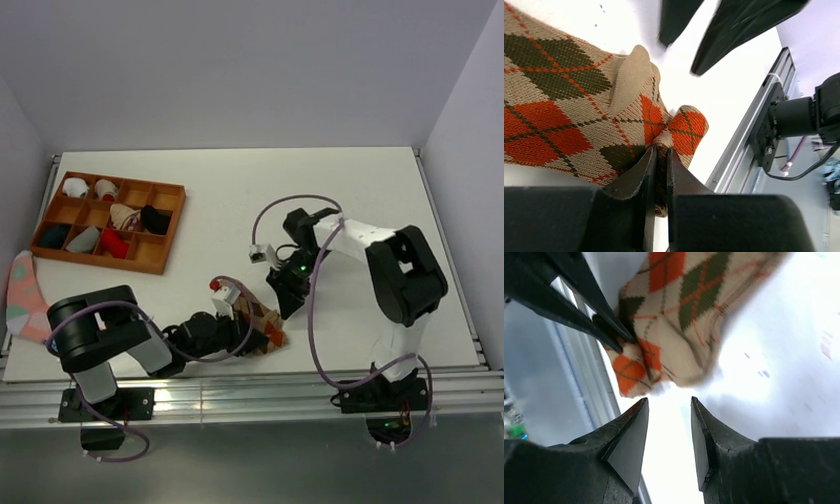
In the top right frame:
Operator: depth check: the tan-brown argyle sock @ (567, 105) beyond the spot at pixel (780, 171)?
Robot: nope
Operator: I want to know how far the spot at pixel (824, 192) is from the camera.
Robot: 66.6 cm
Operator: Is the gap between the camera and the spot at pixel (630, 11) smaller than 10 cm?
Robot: nope
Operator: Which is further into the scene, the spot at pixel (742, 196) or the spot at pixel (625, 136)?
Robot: the spot at pixel (625, 136)
